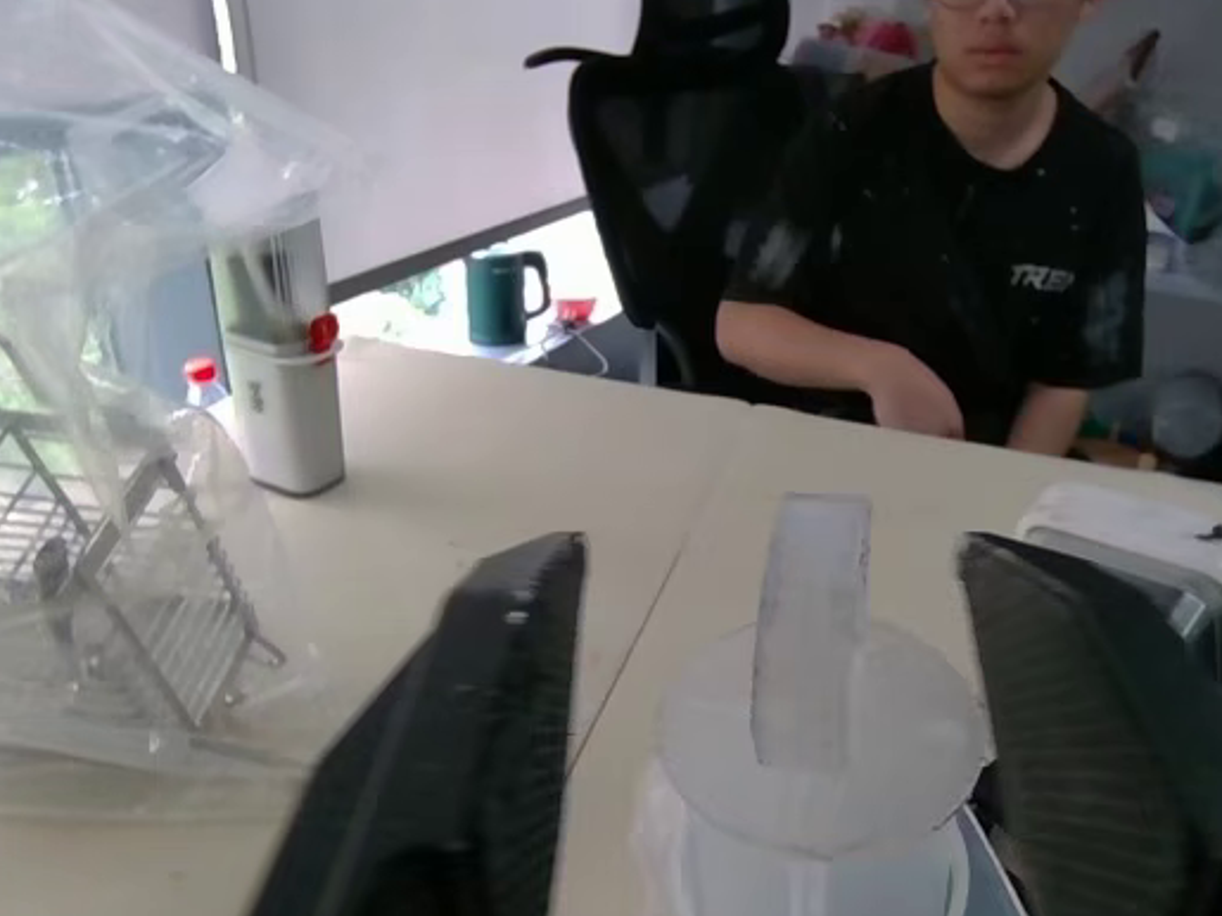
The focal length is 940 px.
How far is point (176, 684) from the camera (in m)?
0.36
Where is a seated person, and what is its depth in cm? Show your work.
Location: (966, 233)
Edge pixels: (769, 188), (1142, 188)
Size in the image = 1142 - 769 = 373 px
Real size ≈ 37.9 cm
Distance = focal length × real size / size in the image = 940 × 37.9 / 373 = 95.5 cm
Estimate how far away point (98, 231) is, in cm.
31.3
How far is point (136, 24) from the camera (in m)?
0.30
